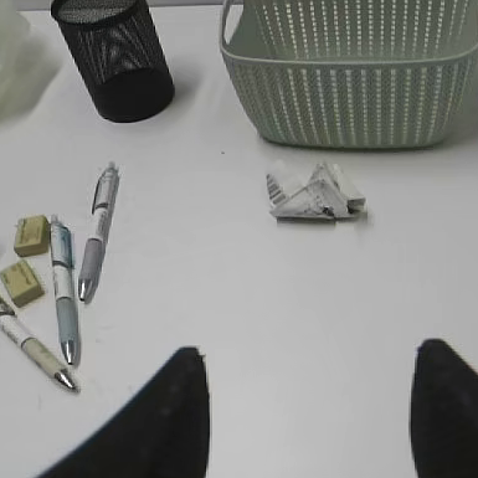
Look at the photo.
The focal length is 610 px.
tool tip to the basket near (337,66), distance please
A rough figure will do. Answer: The gap from the gripper tips to the basket is around 360 mm.
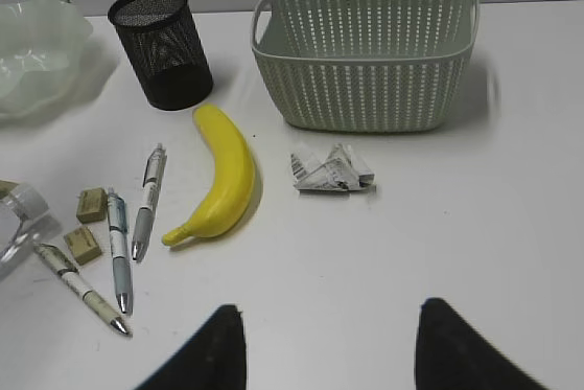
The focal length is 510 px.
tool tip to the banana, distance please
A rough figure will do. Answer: The gap from the gripper tips to the banana is around 332 mm.
